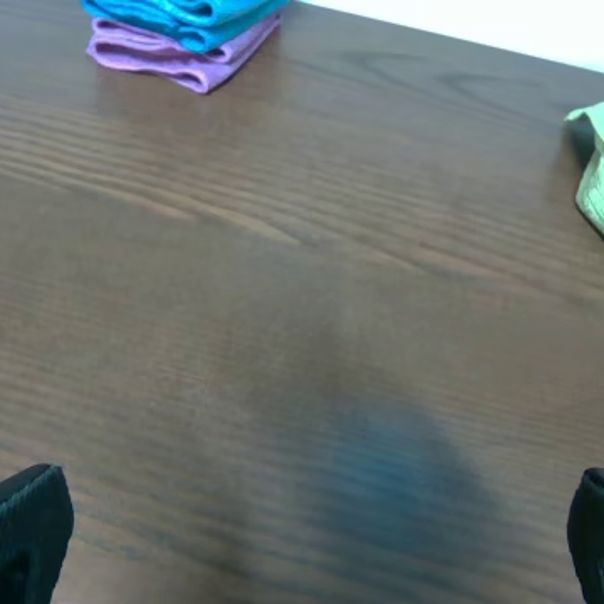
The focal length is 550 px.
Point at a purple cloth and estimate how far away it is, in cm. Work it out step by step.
Pixel: (131, 49)
Opposite edges: (93, 58), (252, 52)
Apparent span = √((252 − 93)² + (58 − 52)²) = 159 px
Physical span ≈ 12.3 cm
Distance = focal length × physical span / apparent span = 550 × 12.3 / 159 = 42.5 cm
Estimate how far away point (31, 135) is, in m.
0.347
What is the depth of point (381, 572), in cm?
20.8
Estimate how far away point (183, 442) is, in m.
0.230
